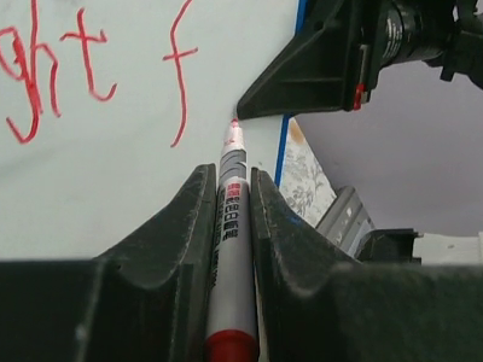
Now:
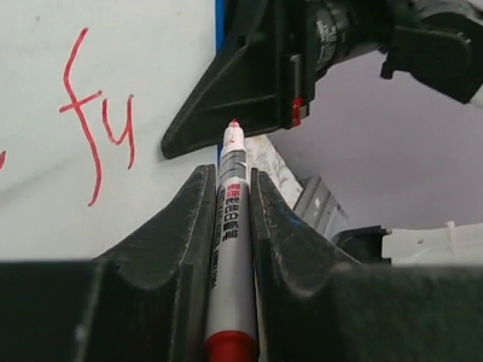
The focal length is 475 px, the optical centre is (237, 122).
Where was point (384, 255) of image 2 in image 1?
[415, 255]
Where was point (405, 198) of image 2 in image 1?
[436, 217]
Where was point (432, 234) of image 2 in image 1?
[463, 241]
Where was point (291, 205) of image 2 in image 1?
[325, 209]
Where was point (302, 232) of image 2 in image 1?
on the gripper
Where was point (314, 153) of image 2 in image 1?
[351, 164]
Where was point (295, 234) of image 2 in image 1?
on the gripper
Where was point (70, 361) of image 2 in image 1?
on the gripper
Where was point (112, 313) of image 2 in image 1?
on the gripper
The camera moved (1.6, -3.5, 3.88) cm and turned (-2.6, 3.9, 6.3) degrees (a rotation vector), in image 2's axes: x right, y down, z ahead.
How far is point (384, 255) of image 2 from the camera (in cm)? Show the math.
Match in image 1: (415, 255)
Lens distortion: small
Corrected for the turn = (415, 255) rotated by (2.6, -3.9, -6.3) degrees = (389, 211)
Disparity in y = 211 − 255 = -44 px
Pixels from centre = 211 − 122 = 89 px
Depth = (focal length × move down − pixels from centre × move ahead) ÷ disparity = (475 × (-3.5) − 89 × 3.88) ÷ (-44) = (-1662.5 − 345.32) ÷ (-44) = -2007.82 ÷ (-44) = 45.6 cm
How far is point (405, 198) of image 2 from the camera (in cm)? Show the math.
Match in image 1: (436, 217)
Lens distortion: small
Corrected for the turn = (436, 217) rotated by (2.6, -3.9, -6.3) degrees = (405, 173)
Disparity in y = 173 − 198 = -25 px
Pixels from centre = 173 − 122 = 51 px
Depth = (focal length × move down − pixels from centre × move ahead) ÷ disparity = (475 × (-3.5) − 51 × 3.88) ÷ (-25) = (-1662.5 − 197.88) ÷ (-25) = -1860.38 ÷ (-25) = 74.4 cm
